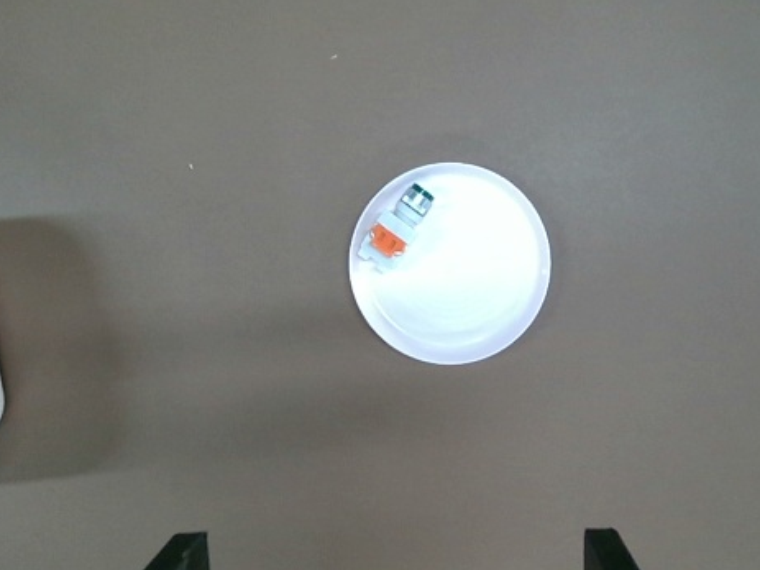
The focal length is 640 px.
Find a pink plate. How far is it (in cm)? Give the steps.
Location: (475, 309)
Endpoints: (348, 264), (550, 264)
Size in the image = 550 − 348 = 202 px
Actual size ≈ 18.6 cm
Distance = focal length × actual size ÷ size in the image = 640 × 18.6 ÷ 202 = 58.9 cm
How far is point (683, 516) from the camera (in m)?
0.627
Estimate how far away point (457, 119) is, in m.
0.583
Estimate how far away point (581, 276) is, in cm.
59.9
